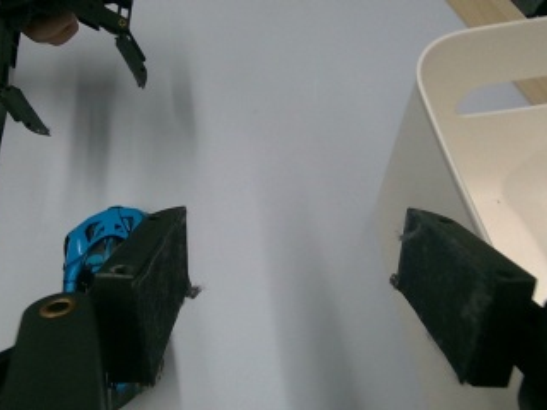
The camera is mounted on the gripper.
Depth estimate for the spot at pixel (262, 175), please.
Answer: About 32.7 centimetres from the camera.
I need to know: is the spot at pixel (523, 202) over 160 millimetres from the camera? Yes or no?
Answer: Yes.
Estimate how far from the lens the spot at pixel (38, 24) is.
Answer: 28.1 centimetres from the camera.
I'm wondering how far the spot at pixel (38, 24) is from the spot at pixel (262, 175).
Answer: Best guess: 21.4 centimetres.
